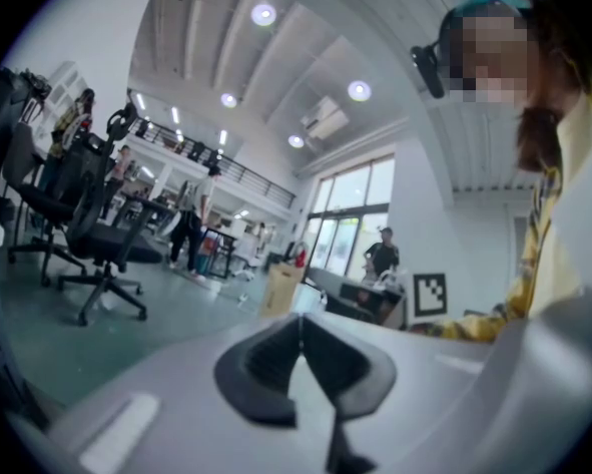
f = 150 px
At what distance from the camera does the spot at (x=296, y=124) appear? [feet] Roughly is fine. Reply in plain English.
Along the camera's viewing axis, the spot at (x=296, y=124) is 16 feet out.

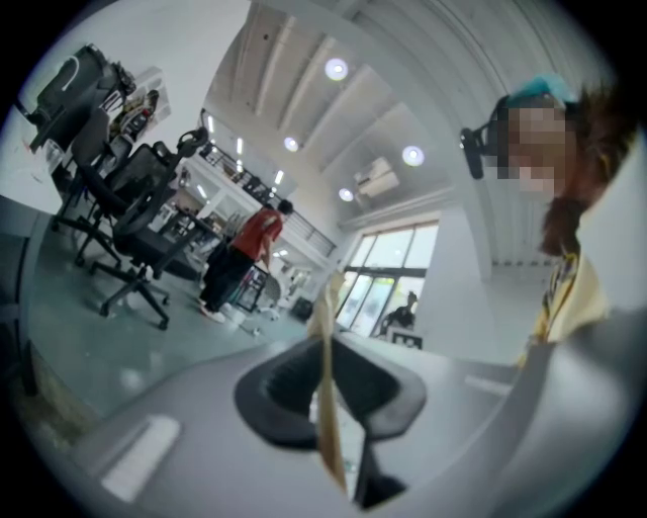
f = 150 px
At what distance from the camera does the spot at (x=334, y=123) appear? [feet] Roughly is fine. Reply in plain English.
Along the camera's viewing axis, the spot at (x=334, y=123) is 13 feet out.

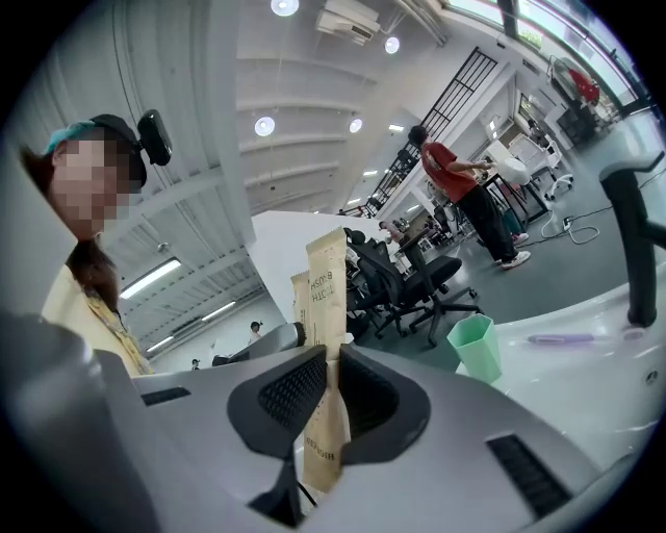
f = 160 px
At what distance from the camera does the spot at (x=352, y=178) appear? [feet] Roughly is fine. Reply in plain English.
Along the camera's viewing axis, the spot at (x=352, y=178) is 22 feet out.

